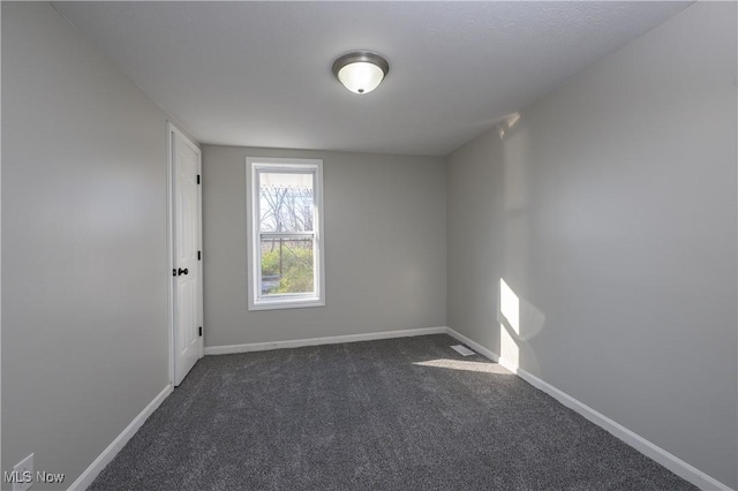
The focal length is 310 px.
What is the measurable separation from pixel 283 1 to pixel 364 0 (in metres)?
0.38

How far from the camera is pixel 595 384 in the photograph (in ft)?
6.83

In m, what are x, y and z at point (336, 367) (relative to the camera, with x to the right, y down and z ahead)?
(-0.33, 1.21, 3.11)

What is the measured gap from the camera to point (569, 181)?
7.38ft

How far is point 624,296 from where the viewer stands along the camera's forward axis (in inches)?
74.4

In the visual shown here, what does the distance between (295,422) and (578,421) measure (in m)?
1.93

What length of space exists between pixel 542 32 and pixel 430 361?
2810mm

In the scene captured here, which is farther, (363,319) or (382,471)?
(363,319)

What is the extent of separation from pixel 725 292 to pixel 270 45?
2596mm

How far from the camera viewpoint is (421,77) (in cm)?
212

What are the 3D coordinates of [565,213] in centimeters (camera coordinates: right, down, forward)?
(144, -23, 229)

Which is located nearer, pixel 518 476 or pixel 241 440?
pixel 518 476

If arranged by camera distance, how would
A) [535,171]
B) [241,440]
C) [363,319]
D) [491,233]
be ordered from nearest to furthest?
[241,440] → [535,171] → [491,233] → [363,319]

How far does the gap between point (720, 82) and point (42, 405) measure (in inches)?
133

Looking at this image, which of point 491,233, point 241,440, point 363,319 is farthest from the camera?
point 363,319

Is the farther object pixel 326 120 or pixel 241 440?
pixel 326 120

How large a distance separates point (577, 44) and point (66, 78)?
2.71m

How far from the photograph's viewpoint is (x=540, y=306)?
8.36 ft

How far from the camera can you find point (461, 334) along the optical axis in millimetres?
3797

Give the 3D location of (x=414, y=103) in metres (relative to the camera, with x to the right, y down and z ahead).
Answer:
(0.37, -1.15, 2.52)

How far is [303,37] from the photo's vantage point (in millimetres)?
1688

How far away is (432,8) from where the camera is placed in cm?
149

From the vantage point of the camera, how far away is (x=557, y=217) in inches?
92.8
